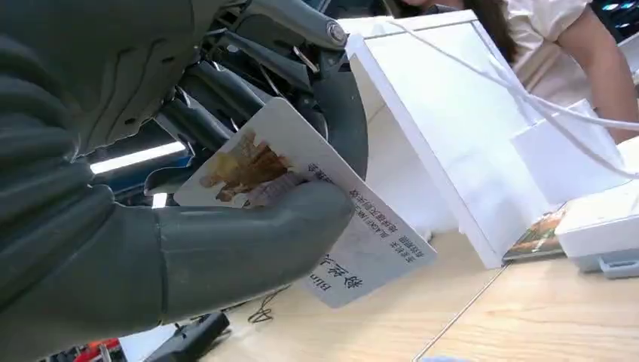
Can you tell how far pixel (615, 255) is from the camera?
17 centimetres
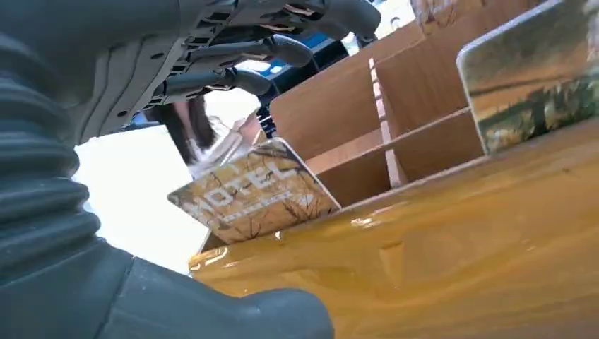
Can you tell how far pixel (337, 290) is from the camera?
12 centimetres
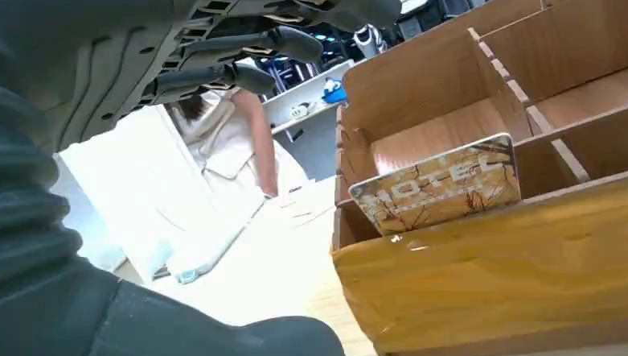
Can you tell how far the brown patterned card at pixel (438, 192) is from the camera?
12 centimetres
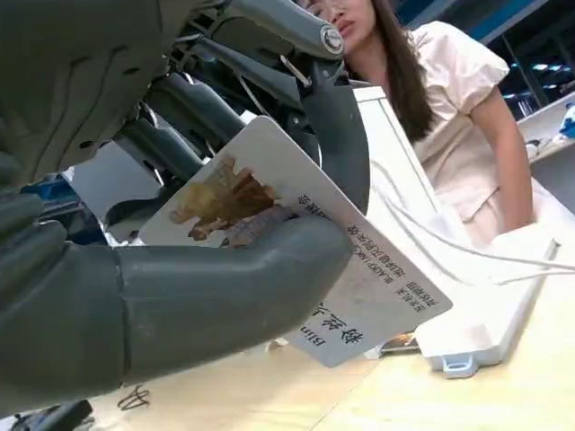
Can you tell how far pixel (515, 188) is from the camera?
63 centimetres
